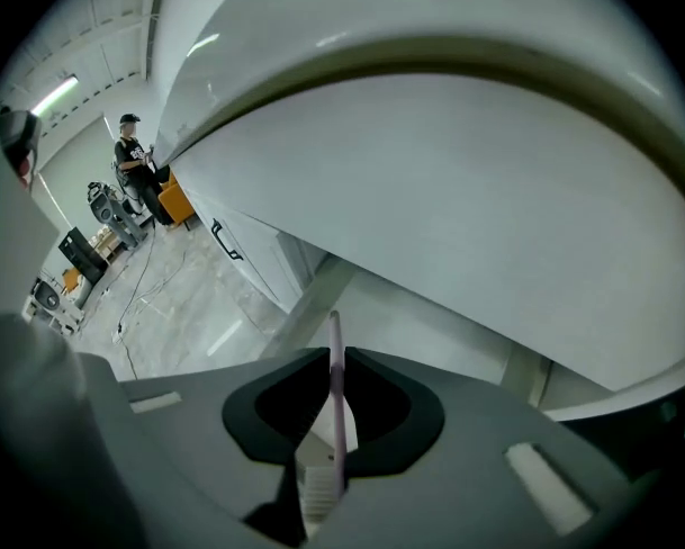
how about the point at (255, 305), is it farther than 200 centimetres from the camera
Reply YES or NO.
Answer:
NO
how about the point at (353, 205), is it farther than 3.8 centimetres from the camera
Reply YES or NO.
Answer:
YES
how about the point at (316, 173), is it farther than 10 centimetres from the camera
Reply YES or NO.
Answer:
NO
